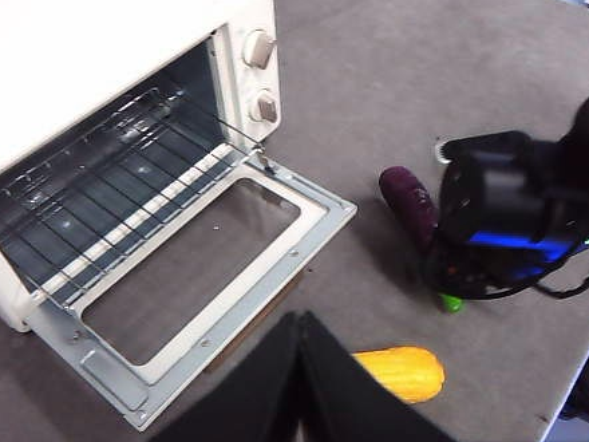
Operator: From this vantage point, how far off is the surface at x=568, y=218?
a) 25.9 in
b) 15.9 in
Robot: b
Operator: Distance from the eggplant near x=407, y=198 to the surface at x=568, y=218?
a) 20.8 in
b) 13.5 in
c) 8.8 in
d) 5.7 in
Robot: c
Operator: The surface at x=429, y=434 is how far from the surface at x=86, y=97?
a) 30.4 in
b) 51.2 in
c) 18.1 in
Robot: c
Operator: From the camera, how far is the surface at x=388, y=244?
a) 36.1 in
b) 52.2 in
c) 25.0 in
Robot: c
Operator: Which is the more faraway one, the surface at x=403, y=356 or the eggplant near x=407, y=198?
a) the surface at x=403, y=356
b) the eggplant near x=407, y=198
Robot: b
Operator: Which sits further from the lens, the surface at x=475, y=34 or the surface at x=429, y=434?
a) the surface at x=429, y=434
b) the surface at x=475, y=34
Robot: b
Operator: Is the distance from the camera to the surface at x=541, y=302 greater than the distance to the surface at x=86, y=97?
a) No
b) Yes
Robot: b
Operator: Distance, the surface at x=388, y=244 to the surface at x=475, y=34?
a) 8.2 in
b) 15.8 in
Robot: b
